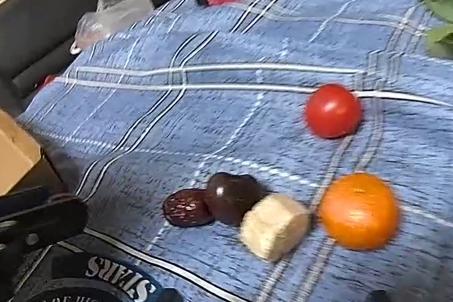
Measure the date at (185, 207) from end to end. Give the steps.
True span: about 2.0 cm
Endpoints: (179, 190), (192, 227)
Span in the image = sqrt((192 - 179)^2 + (227 - 190)^2) = 39 px
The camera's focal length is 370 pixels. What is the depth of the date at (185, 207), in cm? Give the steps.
Distance from the camera = focal length * true span / span in the image = 370 * 2.0 / 39 = 19.0 cm
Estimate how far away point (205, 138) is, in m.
0.23
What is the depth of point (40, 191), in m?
0.18
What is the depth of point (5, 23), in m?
0.79
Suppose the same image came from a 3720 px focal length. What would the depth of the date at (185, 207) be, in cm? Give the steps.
Distance from the camera = focal length * true span / span in the image = 3720 * 2.0 / 39 = 190.8 cm
